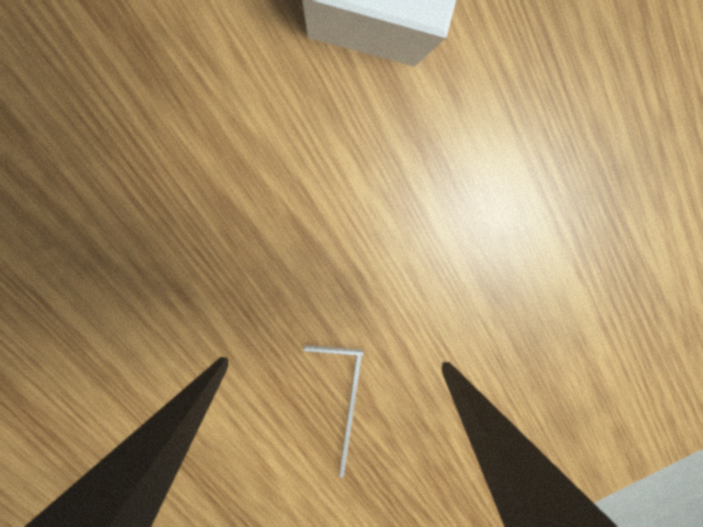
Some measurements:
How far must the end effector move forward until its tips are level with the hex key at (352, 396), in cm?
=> 4.1
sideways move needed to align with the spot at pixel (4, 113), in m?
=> left: 0.132
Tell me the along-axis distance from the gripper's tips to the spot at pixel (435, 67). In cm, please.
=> 4.0
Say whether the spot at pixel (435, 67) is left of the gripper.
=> no
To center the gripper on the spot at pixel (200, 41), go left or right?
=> left
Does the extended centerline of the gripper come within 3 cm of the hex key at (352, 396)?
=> no
